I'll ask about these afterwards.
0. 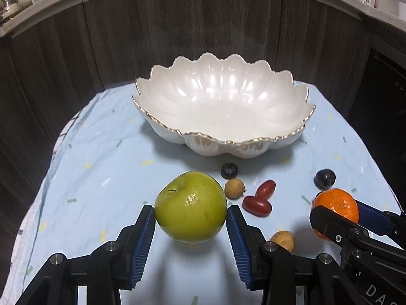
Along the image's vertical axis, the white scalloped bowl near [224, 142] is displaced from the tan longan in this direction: up.
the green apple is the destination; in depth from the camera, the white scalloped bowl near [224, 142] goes closer
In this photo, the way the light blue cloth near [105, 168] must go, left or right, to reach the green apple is right.
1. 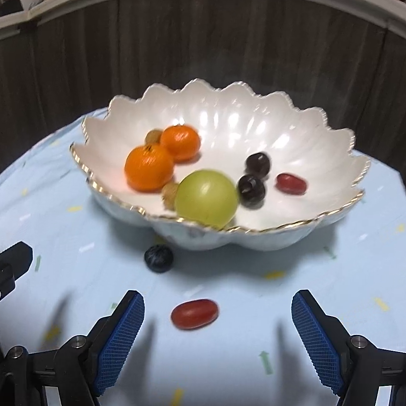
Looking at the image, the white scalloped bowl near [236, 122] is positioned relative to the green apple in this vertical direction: up.
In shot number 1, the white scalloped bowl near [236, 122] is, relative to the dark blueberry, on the right.
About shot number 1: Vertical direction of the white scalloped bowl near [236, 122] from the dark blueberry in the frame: up
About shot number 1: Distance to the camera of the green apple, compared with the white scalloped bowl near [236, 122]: closer.
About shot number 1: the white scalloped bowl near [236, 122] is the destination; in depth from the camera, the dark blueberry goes farther
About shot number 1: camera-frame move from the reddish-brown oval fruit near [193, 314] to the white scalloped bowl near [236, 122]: 41 mm right, 199 mm up and 165 mm forward
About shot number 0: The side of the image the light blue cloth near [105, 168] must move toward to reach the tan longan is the right.
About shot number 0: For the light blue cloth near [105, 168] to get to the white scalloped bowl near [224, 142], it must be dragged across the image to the right.
